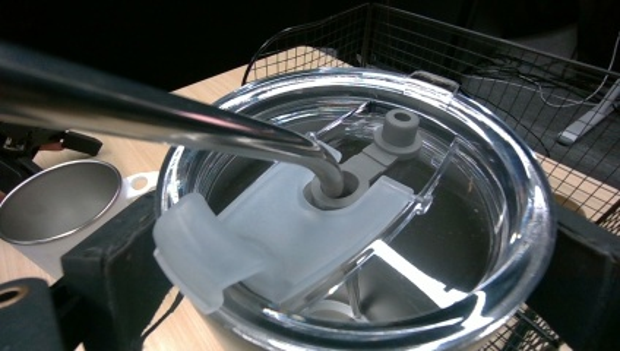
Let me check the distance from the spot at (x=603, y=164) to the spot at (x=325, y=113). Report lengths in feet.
~5.5 feet.
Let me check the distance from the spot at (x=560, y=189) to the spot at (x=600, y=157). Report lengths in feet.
~4.4 feet.
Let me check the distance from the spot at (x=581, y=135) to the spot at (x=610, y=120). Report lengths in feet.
~1.0 feet.
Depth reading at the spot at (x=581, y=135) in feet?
~4.7 feet.
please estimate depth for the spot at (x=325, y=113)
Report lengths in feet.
~0.4 feet.
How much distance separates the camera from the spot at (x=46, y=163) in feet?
~1.4 feet.
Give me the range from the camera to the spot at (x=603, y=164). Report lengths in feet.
~4.3 feet.
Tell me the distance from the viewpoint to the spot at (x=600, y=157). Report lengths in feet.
~4.4 feet.
